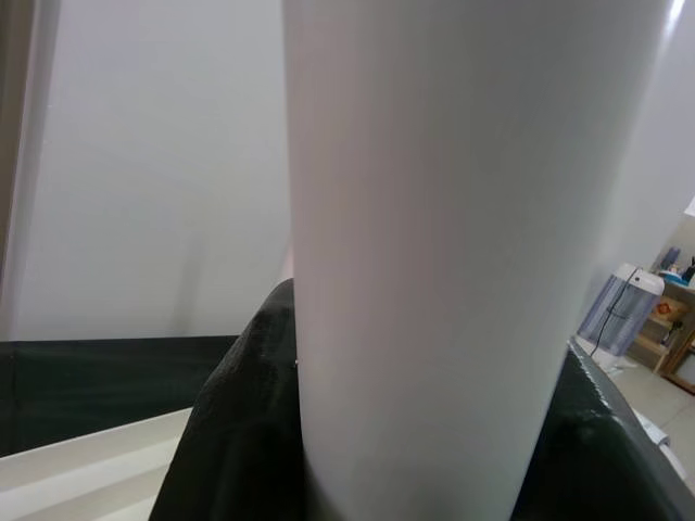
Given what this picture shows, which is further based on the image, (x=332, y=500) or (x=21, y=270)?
(x=21, y=270)

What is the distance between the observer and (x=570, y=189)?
54 mm

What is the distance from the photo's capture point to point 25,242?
47.4cm

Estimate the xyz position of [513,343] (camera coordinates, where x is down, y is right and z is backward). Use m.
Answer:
(0.012, 0.022, -0.062)

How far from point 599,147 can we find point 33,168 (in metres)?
0.54

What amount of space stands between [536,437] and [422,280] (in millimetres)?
30

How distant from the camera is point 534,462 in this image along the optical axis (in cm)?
6.3

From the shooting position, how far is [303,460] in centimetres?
6.0

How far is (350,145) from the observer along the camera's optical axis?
0.05 meters

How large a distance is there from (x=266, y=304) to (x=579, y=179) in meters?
0.05

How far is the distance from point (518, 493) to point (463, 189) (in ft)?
0.14

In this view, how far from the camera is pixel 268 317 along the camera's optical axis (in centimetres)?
7.2

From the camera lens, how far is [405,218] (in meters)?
0.06

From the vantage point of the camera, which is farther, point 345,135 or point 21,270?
point 21,270

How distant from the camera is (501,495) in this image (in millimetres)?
61

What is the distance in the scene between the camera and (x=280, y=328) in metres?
0.07

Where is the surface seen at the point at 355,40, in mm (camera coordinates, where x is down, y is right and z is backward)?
(-25, 0, -50)

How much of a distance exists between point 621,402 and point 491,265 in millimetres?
33

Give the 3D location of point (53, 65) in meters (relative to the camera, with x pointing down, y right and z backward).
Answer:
(-0.186, -0.285, -0.419)

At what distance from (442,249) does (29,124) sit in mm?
515

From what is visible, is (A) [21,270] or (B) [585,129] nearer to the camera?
(B) [585,129]
